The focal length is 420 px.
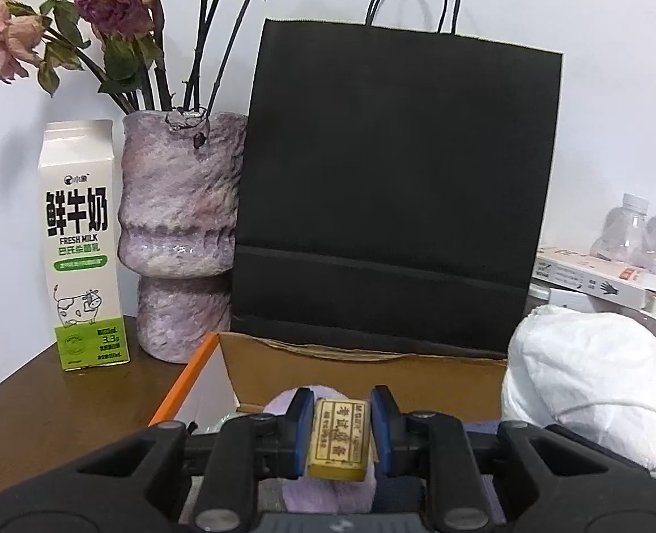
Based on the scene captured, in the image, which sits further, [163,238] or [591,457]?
[163,238]

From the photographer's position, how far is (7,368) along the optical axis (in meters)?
0.594

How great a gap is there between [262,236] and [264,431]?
10.53 inches

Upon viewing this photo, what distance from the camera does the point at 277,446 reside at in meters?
0.095

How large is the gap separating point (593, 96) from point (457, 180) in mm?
239

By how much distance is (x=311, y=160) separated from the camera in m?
0.335

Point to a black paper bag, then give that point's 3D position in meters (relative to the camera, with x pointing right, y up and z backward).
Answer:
[396, 187], at (0.054, 0.063, -0.330)

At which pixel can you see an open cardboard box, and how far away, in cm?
[288, 363], 32.0 cm

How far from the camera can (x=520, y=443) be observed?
8.1 centimetres

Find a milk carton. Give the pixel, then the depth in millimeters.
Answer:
(81, 248), 333 millimeters

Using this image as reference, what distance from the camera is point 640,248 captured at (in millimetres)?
397

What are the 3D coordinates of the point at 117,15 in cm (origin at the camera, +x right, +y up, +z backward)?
(-15.4, 18.6, -24.1)

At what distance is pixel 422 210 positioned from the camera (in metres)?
0.331

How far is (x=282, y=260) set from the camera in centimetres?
35.6

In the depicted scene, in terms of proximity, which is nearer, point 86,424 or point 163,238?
point 86,424

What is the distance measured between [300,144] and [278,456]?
0.281m

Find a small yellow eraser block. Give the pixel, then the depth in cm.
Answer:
(339, 438), 12.0 cm

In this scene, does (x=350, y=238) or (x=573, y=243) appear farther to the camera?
(x=573, y=243)

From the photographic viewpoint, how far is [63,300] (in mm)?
334

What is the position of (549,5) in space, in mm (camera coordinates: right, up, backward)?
(242, 297, -358)

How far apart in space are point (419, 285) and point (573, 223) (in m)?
0.224
